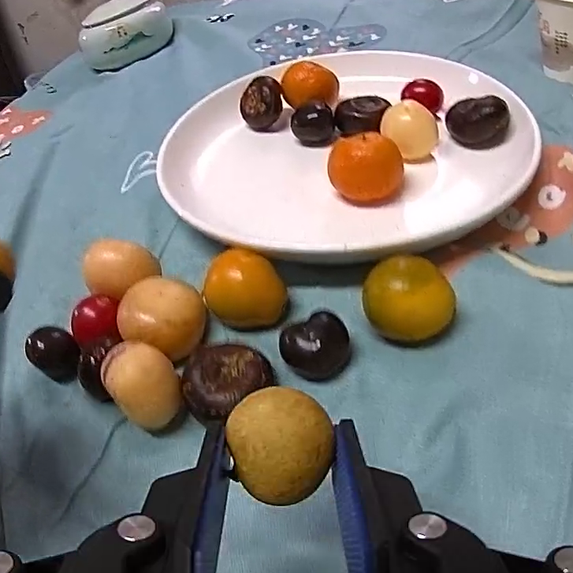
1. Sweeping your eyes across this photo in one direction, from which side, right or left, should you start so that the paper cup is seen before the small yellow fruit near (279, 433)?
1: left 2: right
2
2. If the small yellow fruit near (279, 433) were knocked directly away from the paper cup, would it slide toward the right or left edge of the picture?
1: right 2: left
2
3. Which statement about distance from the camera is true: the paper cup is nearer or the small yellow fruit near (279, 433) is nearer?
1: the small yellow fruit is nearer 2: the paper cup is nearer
1
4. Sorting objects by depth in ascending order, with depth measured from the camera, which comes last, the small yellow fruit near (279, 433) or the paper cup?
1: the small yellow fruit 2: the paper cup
2
